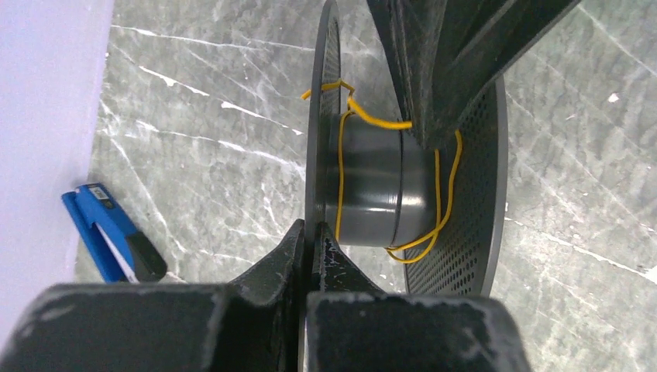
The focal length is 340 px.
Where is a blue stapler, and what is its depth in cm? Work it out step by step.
Pixel: (126, 257)
Opposite edges: (88, 249), (133, 225)
Apparent size = √((133 − 88)² + (249 − 225)²) = 51 px
Physical size ≈ 5.7 cm
Distance from the camera = focal length × physical size / apparent size = 340 × 5.7 / 51 = 38.0 cm
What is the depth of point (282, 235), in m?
0.36
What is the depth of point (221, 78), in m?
0.34
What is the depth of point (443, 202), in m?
0.16
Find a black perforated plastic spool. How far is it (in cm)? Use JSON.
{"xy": [455, 271], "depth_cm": 14.8}
